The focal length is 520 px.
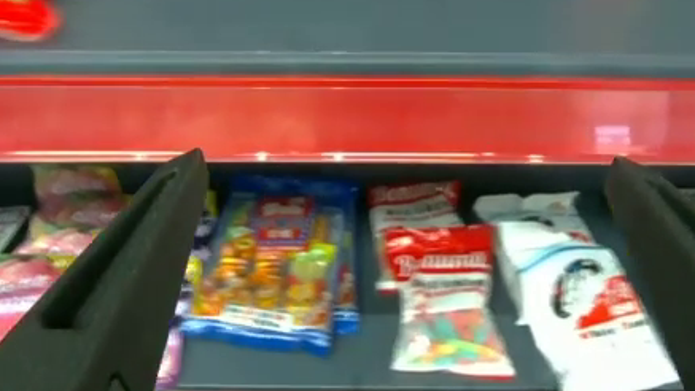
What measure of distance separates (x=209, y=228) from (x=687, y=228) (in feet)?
2.021

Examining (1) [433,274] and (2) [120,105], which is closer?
(2) [120,105]

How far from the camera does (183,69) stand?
0.786ft

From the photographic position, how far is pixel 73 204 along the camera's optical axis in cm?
71.4

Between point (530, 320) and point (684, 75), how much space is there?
38.4 centimetres

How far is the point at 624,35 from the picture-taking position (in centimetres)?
24.9

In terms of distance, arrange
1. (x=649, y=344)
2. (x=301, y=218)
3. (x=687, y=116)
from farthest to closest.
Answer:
1. (x=301, y=218)
2. (x=649, y=344)
3. (x=687, y=116)

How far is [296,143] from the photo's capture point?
0.803ft

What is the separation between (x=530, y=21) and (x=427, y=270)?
38.1 centimetres

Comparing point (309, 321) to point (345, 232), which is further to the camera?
point (345, 232)

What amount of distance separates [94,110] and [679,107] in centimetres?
26.9

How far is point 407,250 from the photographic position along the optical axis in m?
0.618

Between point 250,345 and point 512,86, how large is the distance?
0.438 m

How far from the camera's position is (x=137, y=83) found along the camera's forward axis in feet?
0.792

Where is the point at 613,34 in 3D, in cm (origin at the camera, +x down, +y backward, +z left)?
(-8.0, -25.0, -13.2)

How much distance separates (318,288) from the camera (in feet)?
1.924

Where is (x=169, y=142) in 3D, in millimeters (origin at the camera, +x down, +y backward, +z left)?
(-25, -249, 83)

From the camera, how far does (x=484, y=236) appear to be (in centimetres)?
62.3

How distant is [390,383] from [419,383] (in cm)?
2.9

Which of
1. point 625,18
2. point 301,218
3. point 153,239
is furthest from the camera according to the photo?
point 301,218

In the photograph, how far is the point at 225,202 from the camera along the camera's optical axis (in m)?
0.699

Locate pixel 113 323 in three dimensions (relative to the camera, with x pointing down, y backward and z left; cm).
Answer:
(2.0, -8.1, 3.6)

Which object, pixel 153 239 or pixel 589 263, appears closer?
pixel 153 239
